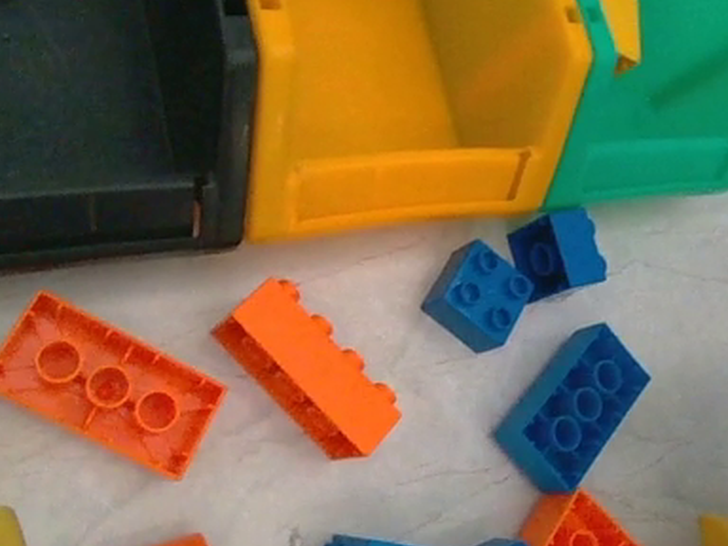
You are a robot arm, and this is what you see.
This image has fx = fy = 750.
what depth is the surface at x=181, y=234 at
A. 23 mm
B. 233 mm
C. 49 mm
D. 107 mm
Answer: B.
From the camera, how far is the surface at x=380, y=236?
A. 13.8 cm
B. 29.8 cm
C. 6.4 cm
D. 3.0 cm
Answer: B.
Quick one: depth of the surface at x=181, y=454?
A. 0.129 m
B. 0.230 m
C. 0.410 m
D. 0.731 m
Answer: B.
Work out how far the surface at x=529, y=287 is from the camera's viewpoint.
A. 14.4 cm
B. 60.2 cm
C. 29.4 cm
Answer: C.
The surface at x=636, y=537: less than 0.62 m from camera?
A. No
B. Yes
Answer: B.
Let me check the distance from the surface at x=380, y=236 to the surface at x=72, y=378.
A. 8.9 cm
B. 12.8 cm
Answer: B.
